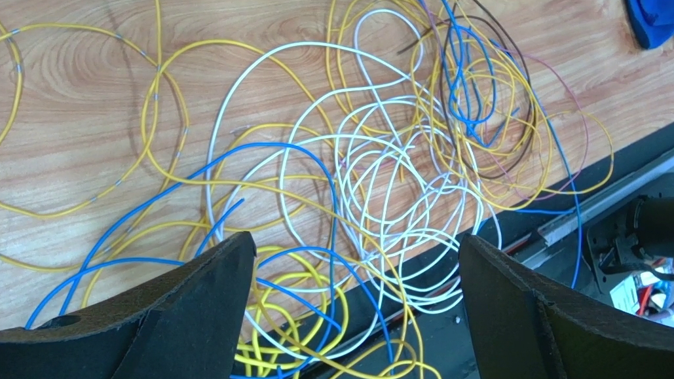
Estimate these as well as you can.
Of the two, the point at <78, 264> and the point at <569, 88>, the one nearest the camera is the point at <78, 264>.
From the viewpoint of this photo, the point at <335, 194> is 26cm away.
The range from the camera to the point at <221, 317> is 12cm.
Between the point at <650, 102> and the point at <326, 222>, the greater distance from the camera belongs to the point at <650, 102>.
Measured in 3D, the distance from the point at <288, 270> to the point at <221, 317> is 14cm.
The camera's distance to the point at <288, 270> comes out to 26cm.
The segment joining the point at <78, 264> and the point at <569, 88> has a length of 43cm.
